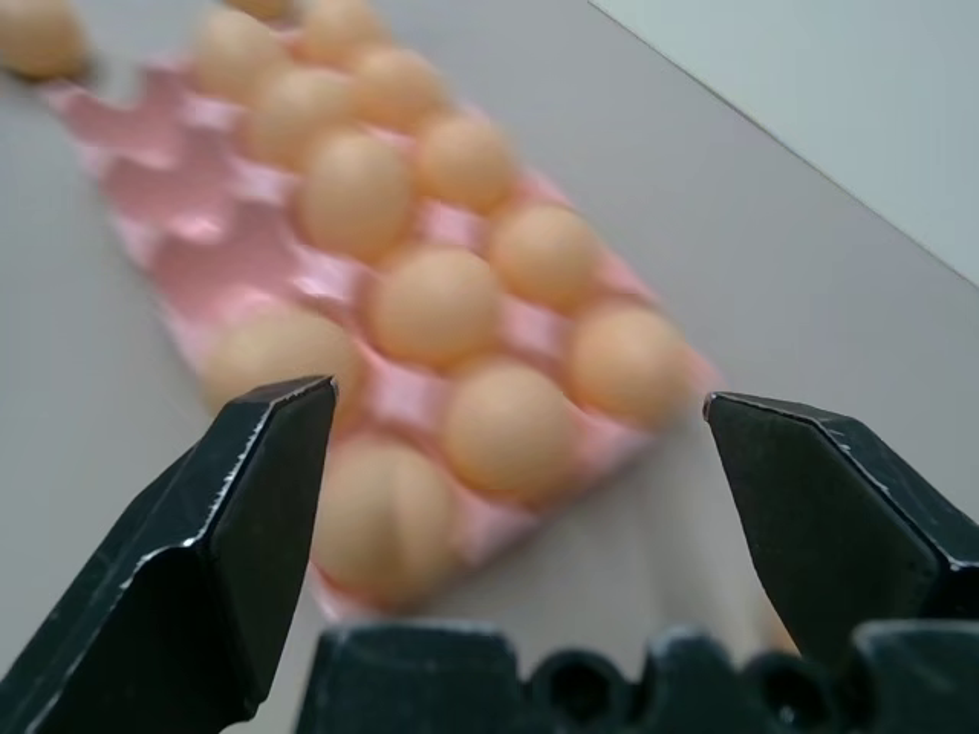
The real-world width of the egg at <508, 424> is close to 3.7 cm.
